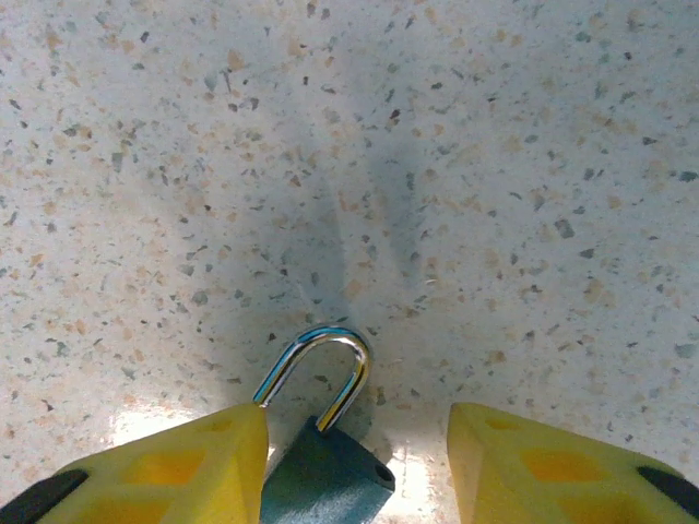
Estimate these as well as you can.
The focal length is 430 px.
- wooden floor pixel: wooden floor not found
- camera depth of the teal padlock: 89 millimeters
- straight-line distance the surface at x=404, y=122 to the surface at x=492, y=187: 24 millimeters
- the surface at x=280, y=61 depth value: 92 millimeters
